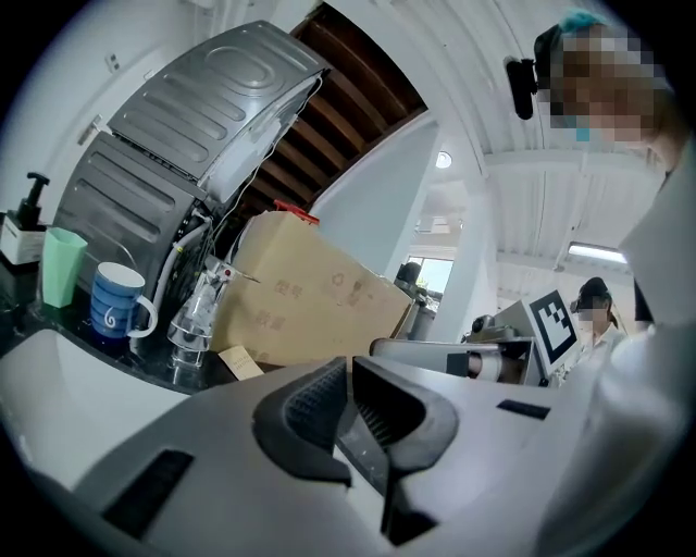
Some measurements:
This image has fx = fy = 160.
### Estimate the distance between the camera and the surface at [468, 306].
That's 1.127 metres.

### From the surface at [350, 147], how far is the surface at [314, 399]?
It's about 1.827 metres.

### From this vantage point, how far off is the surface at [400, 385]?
Its depth is about 0.070 metres.

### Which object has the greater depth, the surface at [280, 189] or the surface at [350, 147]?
I'd go with the surface at [280, 189].

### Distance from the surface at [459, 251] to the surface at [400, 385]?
They're about 1.649 metres apart.

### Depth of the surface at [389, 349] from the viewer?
I'd estimate 0.128 metres.

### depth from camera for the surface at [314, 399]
0.075 metres, roughly.

